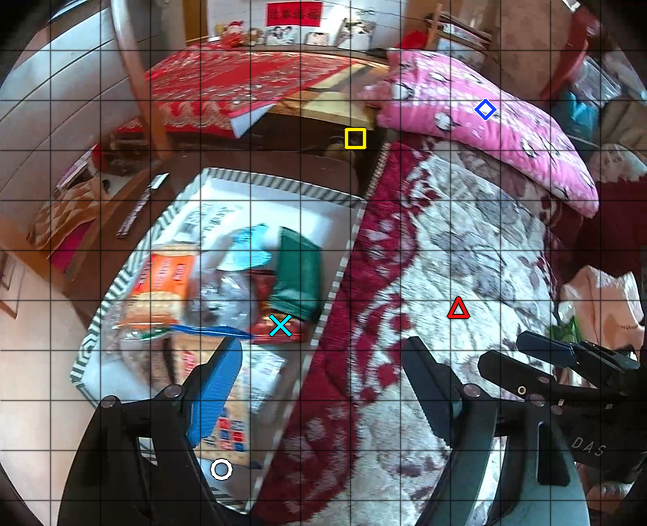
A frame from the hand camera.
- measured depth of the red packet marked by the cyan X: 8.0 inches
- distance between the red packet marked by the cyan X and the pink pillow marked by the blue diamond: 20.8 inches
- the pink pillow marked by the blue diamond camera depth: 13.1 inches
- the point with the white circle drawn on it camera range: 5.9 inches
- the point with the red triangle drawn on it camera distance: 10.4 inches
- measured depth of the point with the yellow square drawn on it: 20.8 inches
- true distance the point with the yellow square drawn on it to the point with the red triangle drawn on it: 17.9 inches
